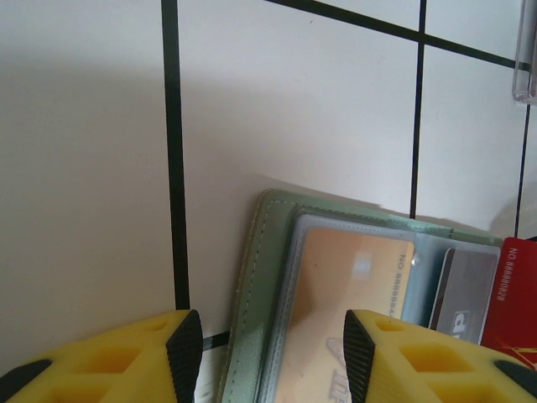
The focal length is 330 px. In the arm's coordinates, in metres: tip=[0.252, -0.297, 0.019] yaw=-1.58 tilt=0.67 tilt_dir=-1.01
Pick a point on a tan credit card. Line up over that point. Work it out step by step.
Tan credit card: pixel (351, 270)
Going straight down, the gripper lands at: (255, 312)
Gap right in the picture: about 0.034 m
Gap up in the picture: about 0.009 m
Picture right, in the arm's axes = (cos(yaw), sin(yaw)) = (cos(-1.58), sin(-1.58)) = (-0.009, -1.000)
Picture up, in the arm's axes = (-sin(yaw), cos(yaw)) = (1.000, -0.009)
Move = gap right * picture right + gap up * picture up = 0.034 * (-0.009, -1.000) + 0.009 * (1.000, -0.009) = (0.009, -0.034) m
New position = tip + move = (0.252, -0.297) + (0.009, -0.034) = (0.261, -0.331) m
Length of the move = sqrt(0.009^2 + (-0.034)^2) = 0.035 m
Lined up already (within 0.02 m)? 0.035 >= 0.02, so no
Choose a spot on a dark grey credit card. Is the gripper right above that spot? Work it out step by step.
Dark grey credit card: pixel (466, 277)
Going straight down, the gripper lands at: (255, 312)
Gap right in the picture: about 0.105 m
Gap up in the picture: about -0.006 m, after correcting for the viewing angle (in raw pixels, the point is above the landing spot)
Picture right, in the arm's axes = (cos(yaw), sin(yaw)) = (cos(-1.58), sin(-1.58)) = (-0.009, -1.000)
Picture up, in the arm's axes = (-sin(yaw), cos(yaw)) = (1.000, -0.009)
Move = gap right * picture right + gap up * picture up = 0.105 * (-0.009, -1.000) + (-0.006) * (1.000, -0.009) = (-0.007, -0.105) m
New position = tip + move = (0.252, -0.297) + (-0.007, -0.105) = (0.245, -0.402) m
Length of the move = sqrt((-0.007)^2 + (-0.105)^2) = 0.105 m
Lined up (within 0.02 m)? 0.105 >= 0.02, so no
